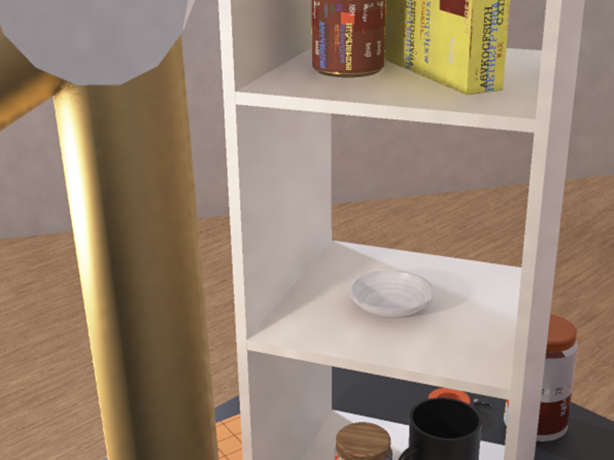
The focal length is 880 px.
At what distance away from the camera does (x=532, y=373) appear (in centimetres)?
83.2

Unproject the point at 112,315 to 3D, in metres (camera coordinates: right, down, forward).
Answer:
(-0.087, 0.038, 0.397)

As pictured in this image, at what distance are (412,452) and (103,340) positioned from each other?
58.3cm

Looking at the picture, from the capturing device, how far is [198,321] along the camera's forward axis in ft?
1.364

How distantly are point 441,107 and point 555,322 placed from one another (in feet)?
1.574

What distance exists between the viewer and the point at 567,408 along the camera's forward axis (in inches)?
42.45

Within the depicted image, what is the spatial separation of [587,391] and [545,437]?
1.740 metres

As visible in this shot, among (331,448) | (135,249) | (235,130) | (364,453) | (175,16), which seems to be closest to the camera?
(175,16)

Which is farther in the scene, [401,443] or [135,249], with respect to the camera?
[401,443]

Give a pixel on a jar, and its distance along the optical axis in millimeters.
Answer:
(363, 449), 913 millimeters

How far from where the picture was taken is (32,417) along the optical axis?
8.639 feet

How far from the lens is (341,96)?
724 mm

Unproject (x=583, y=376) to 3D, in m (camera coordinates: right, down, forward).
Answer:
(0.879, 0.465, 2.784)

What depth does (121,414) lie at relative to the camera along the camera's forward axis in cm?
41.9

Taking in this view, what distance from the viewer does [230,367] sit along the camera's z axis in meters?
2.862

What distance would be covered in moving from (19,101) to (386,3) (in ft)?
1.726

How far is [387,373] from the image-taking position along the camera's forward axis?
795mm

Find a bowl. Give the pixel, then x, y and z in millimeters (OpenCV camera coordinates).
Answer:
(391, 292), at (88, 65, 913)

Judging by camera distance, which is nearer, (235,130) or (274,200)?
(235,130)

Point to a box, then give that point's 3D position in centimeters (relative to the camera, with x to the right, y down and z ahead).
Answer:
(449, 30), at (11.9, -16.6, 72.8)
